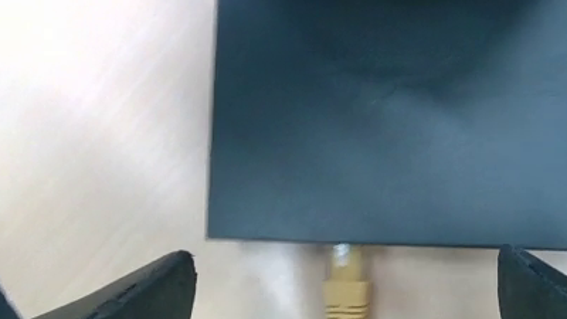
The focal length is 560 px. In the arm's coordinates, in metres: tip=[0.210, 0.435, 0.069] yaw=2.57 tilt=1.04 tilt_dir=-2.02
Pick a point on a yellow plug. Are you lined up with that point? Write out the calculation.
Yellow plug: pixel (347, 289)
Spot straight below the gripper: (373, 265)
Error right in the image ≈ -0.008 m
Error up in the image ≈ -0.008 m
Image right, in the arm's axes = (cos(yaw), sin(yaw)) = (cos(2.57), sin(2.57)) = (-0.841, 0.541)
Image up, in the arm's axes = (-sin(yaw), cos(yaw)) = (-0.541, -0.841)
Move = error right × image right + error up × image up = -0.008 × (-0.841, 0.541) + (-0.008) × (-0.541, -0.841) = (0.011, 0.002) m
Goal = tip + move = (0.210, 0.435) + (0.011, 0.002) = (0.221, 0.437) m
Length of the move = √(0.011² + 0.002²) = 0.011 m
Lined up (within 0.02 m)? 0.011 < 0.02, so yes
